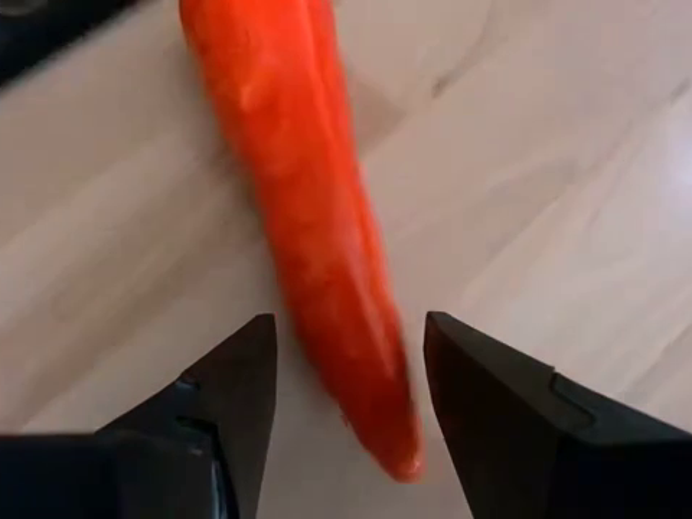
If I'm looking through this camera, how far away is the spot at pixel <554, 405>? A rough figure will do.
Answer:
Relative to the camera, the spot at pixel <554, 405> sits at a depth of 7 cm.
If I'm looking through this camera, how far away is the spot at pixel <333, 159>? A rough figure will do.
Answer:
Relative to the camera, the spot at pixel <333, 159> sits at a depth of 11 cm.
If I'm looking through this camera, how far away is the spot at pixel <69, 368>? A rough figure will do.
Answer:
Relative to the camera, the spot at pixel <69, 368> sits at a depth of 12 cm.
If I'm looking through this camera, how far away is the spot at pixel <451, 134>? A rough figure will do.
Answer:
Relative to the camera, the spot at pixel <451, 134> sits at a depth of 16 cm.
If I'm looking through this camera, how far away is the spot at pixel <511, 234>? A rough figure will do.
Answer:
Relative to the camera, the spot at pixel <511, 234> sits at a depth of 15 cm.
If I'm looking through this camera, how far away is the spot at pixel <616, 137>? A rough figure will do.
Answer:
Relative to the camera, the spot at pixel <616, 137> sits at a depth of 17 cm.
